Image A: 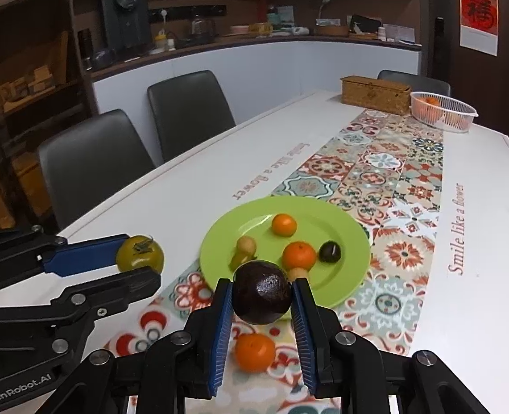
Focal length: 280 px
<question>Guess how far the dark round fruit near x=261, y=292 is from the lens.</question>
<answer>11.2cm</answer>
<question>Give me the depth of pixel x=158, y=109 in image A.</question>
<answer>102.3cm</answer>
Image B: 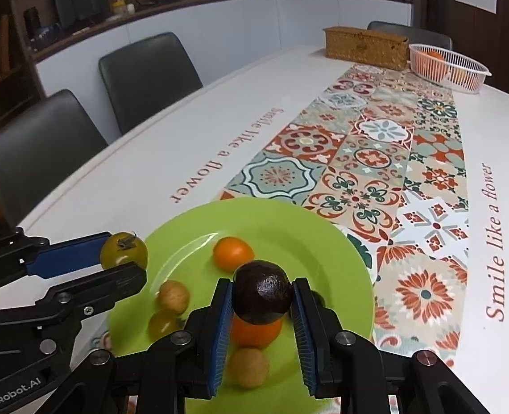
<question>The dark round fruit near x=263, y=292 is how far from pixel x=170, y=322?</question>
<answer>11.3cm</answer>
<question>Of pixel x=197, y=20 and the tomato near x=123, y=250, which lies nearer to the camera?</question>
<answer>The tomato near x=123, y=250</answer>
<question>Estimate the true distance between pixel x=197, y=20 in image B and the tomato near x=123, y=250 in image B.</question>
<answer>130.2cm</answer>
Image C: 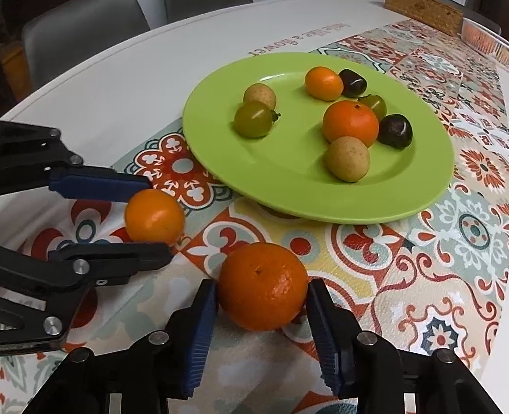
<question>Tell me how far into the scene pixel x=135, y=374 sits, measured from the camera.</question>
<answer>6.1cm</answer>
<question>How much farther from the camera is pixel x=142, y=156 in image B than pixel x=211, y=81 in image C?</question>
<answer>20.0cm</answer>
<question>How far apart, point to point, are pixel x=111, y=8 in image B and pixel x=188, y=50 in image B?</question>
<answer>52.0cm</answer>
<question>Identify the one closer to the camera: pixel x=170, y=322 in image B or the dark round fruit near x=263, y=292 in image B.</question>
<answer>The dark round fruit near x=263, y=292 in image B</answer>
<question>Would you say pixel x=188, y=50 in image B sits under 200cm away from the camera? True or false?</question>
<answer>True</answer>
